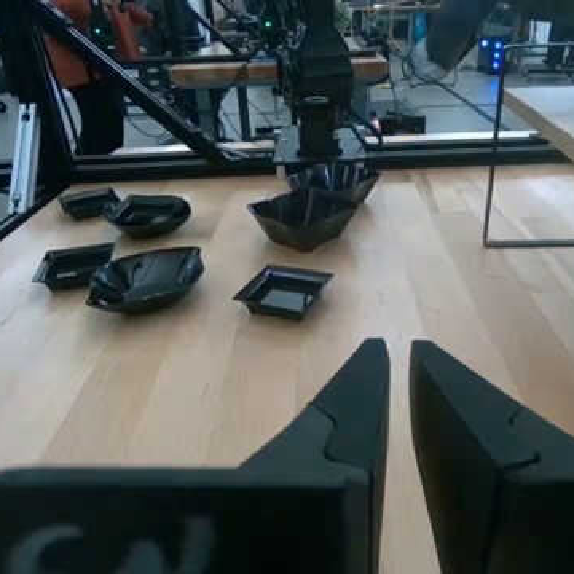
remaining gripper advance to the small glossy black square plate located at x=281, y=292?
30.7 centimetres.
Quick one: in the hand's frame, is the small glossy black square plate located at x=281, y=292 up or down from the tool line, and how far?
It's 9.8 centimetres down in the gripper's frame.
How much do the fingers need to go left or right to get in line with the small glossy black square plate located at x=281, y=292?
It's 6.8 centimetres left.
